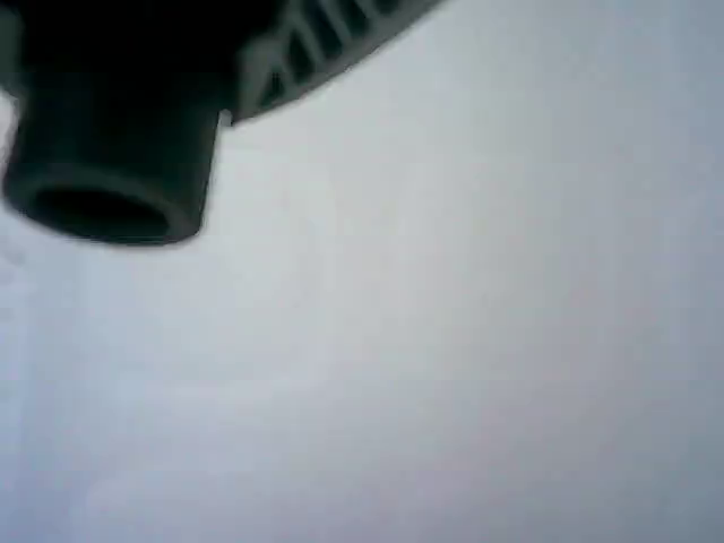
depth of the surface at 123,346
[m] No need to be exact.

Looks like 0.28 metres.

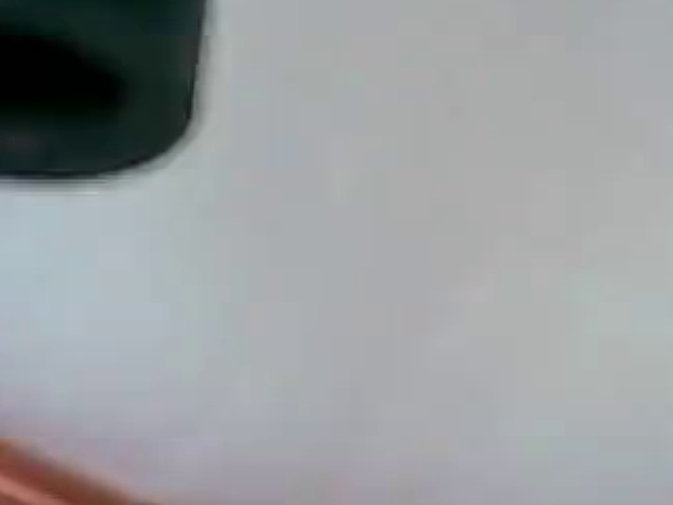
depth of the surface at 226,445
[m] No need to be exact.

Looks like 0.23 metres.

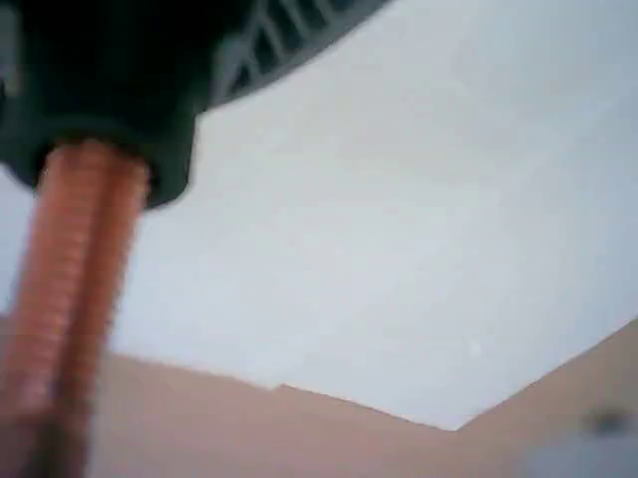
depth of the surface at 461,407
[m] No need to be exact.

Looks like 0.22 metres.

